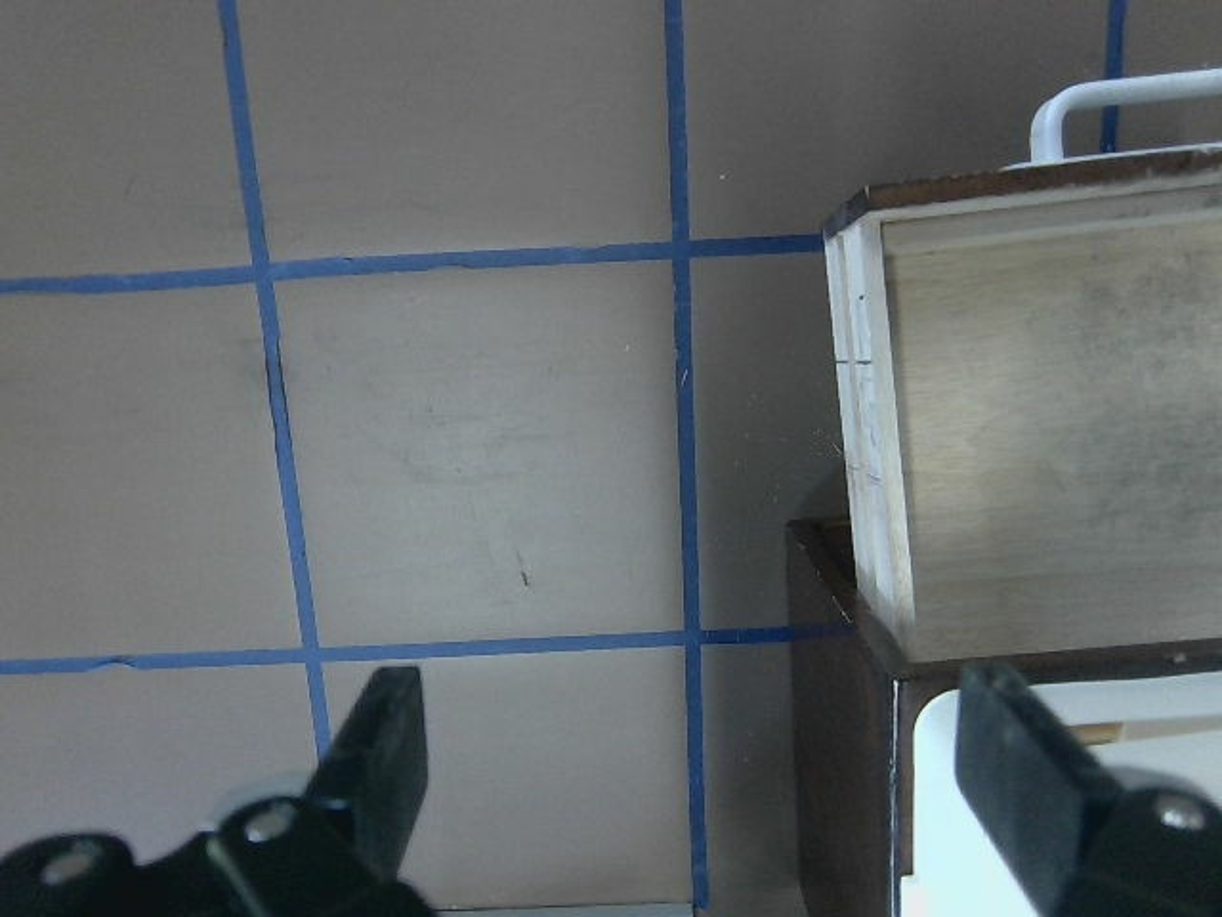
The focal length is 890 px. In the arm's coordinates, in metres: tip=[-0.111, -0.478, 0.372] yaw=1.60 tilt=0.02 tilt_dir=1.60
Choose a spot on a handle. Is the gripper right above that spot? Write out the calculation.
Handle: at (1194, 85)
Going straight down, the gripper lands at: (650, 392)
Gap right in the picture ≈ 0.218 m
Gap up in the picture ≈ 0.140 m
Picture right, in the arm's axes = (cos(yaw), sin(yaw)) = (cos(1.60), sin(1.60)) = (-0.029, 1.000)
Picture up, in the arm's axes = (-sin(yaw), cos(yaw)) = (-1.000, -0.029)
Move = gap right × picture right + gap up × picture up = 0.218 × (-0.029, 1.000) + 0.140 × (-1.000, -0.029) = (-0.146, 0.214) m
Goal = tip + move = (-0.111, -0.478) + (-0.146, 0.214) = (-0.257, -0.264) m
Distance to move = √((-0.146)² + 0.214²) = 0.259 m
Lined up (within 0.02 m)? 0.259 ≥ 0.02, so no
